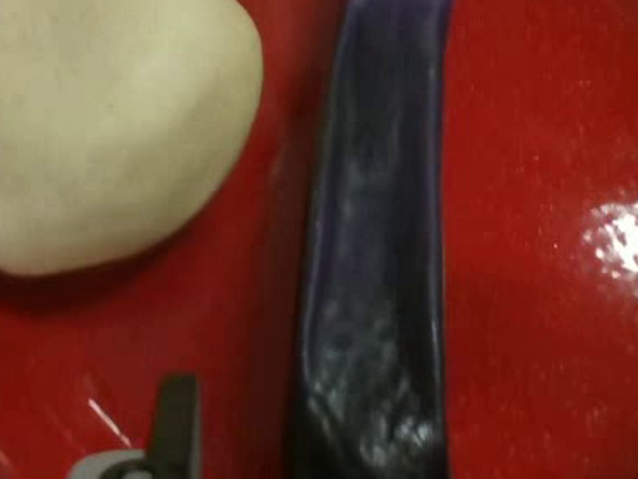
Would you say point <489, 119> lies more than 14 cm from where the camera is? Yes.
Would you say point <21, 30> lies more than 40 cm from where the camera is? No.
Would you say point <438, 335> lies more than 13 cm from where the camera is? Yes.
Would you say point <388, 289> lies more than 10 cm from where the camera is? Yes.
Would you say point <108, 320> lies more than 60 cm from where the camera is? No.
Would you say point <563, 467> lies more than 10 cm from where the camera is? Yes.
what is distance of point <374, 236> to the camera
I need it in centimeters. 24.9 cm.
